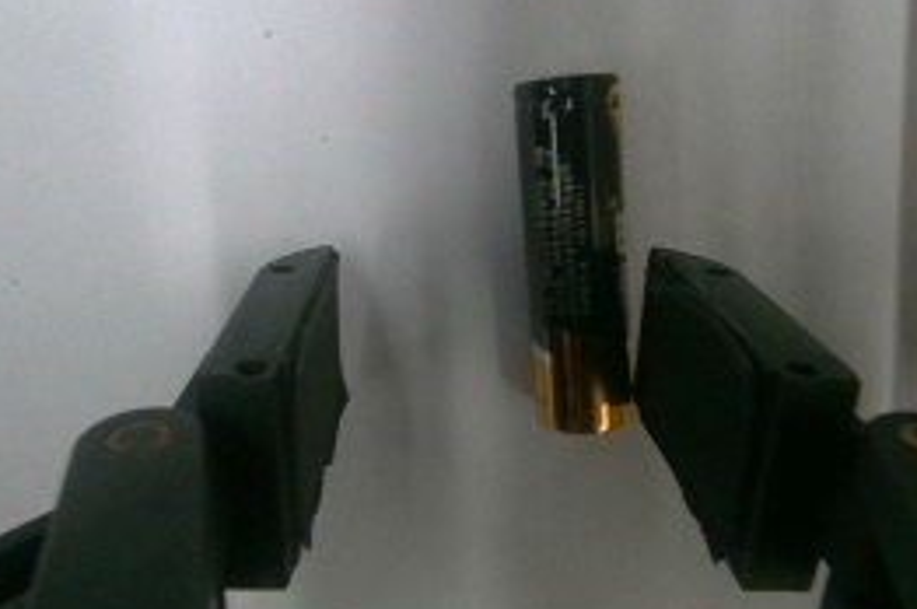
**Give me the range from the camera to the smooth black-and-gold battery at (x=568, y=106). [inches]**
3.9 inches

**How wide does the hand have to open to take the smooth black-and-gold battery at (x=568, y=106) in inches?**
0.5 inches

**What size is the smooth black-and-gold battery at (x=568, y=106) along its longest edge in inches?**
1.9 inches

